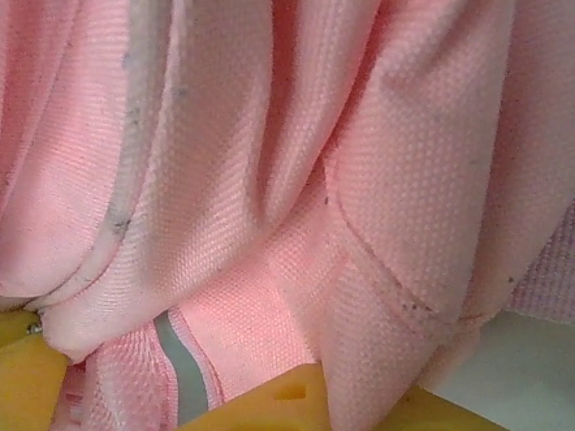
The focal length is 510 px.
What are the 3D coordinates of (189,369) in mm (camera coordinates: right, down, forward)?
(-24, 37, 127)

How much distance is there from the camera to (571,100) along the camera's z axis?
67mm

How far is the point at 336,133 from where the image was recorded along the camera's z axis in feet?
0.238

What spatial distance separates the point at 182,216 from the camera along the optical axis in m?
0.085

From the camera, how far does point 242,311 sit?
10.7 centimetres

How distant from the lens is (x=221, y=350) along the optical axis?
11.6cm

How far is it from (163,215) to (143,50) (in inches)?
1.03

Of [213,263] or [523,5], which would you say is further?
[213,263]

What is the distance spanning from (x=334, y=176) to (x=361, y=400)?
0.031 meters

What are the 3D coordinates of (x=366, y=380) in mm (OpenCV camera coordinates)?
(11, 22, 68)

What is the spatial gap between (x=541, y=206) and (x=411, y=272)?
0.023 m

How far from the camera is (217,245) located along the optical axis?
0.087 metres

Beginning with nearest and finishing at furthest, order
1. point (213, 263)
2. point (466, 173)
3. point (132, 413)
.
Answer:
point (466, 173) < point (213, 263) < point (132, 413)

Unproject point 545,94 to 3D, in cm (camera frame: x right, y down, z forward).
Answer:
(3.6, -1.7, 6.7)

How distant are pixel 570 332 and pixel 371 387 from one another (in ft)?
0.147

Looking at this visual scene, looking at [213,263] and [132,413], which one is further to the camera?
[132,413]

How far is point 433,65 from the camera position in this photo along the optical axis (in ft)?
0.200

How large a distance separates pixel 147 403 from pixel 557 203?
10.8 centimetres

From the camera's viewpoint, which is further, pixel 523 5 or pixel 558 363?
pixel 558 363

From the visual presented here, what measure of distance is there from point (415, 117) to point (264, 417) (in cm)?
4.6

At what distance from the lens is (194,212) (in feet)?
0.281

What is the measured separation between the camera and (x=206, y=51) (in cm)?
6.8

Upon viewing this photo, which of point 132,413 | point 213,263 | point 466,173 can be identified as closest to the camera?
point 466,173
